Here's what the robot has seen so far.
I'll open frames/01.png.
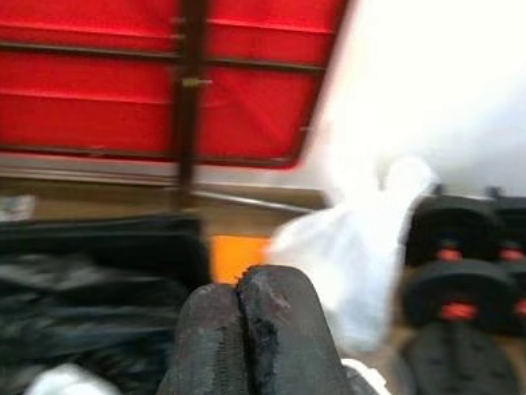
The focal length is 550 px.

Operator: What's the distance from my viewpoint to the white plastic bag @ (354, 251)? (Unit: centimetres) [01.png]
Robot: 98.0 centimetres
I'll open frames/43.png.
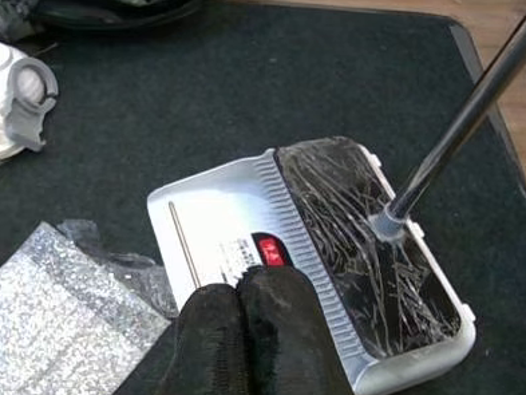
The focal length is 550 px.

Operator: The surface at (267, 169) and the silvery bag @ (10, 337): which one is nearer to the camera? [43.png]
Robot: the silvery bag @ (10, 337)
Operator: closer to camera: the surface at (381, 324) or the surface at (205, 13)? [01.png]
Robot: the surface at (205, 13)
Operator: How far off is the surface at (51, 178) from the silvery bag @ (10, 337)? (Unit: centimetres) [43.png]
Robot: 17.7 centimetres
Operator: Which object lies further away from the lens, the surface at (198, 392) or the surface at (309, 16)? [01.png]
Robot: the surface at (309, 16)
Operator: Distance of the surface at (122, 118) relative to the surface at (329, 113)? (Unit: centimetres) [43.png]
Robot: 24.8 centimetres
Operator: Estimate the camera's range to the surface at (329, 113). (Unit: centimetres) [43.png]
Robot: 66.9 centimetres
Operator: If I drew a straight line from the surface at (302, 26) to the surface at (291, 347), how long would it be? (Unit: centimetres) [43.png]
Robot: 74.1 centimetres
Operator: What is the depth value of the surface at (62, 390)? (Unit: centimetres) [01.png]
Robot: 72.5 centimetres
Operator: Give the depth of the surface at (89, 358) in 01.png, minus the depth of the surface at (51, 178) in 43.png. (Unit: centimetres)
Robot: 23.0 centimetres
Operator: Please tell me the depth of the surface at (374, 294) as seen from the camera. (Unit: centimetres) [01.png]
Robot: 97.6 centimetres
